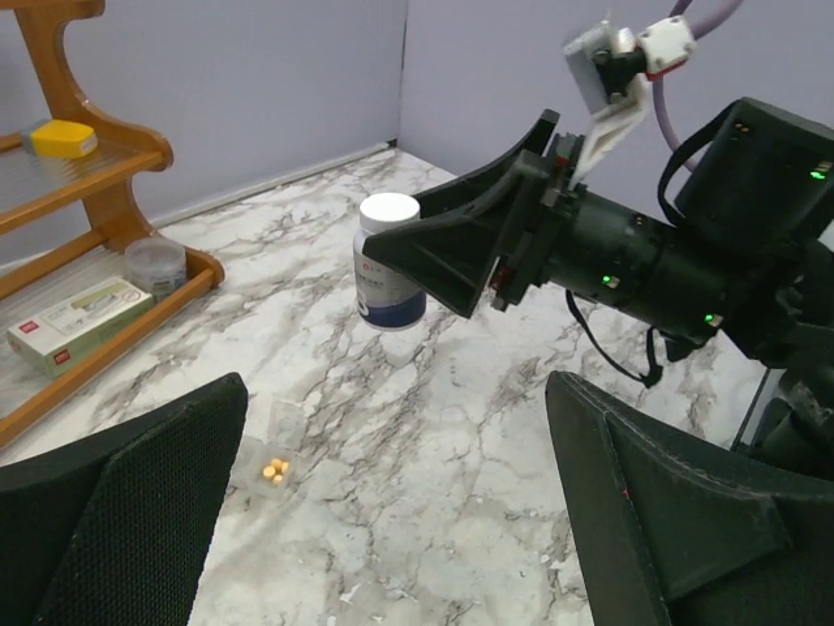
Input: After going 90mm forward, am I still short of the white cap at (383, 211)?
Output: yes
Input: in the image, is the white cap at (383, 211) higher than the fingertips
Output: Yes.
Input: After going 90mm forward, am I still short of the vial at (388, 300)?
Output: yes
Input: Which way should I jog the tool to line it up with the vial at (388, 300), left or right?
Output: Aligning the TCP with the vial at (388, 300) requires a shift to the left.
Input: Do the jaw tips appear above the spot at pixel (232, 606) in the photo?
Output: Yes.
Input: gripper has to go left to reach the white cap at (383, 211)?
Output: yes
